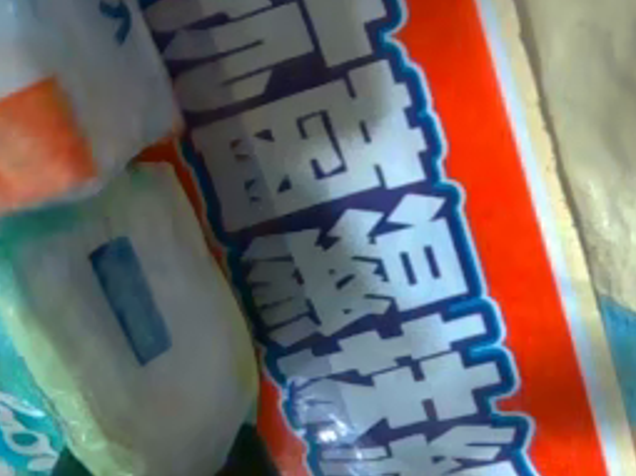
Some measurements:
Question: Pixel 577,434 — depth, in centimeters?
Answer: 10.5

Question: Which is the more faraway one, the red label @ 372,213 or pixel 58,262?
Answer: red label @ 372,213

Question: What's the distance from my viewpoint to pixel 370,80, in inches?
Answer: 3.4

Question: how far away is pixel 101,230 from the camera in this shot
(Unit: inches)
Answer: 2.9

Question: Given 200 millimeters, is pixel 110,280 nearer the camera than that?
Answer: yes

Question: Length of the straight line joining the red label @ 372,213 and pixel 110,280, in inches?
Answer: 1.3

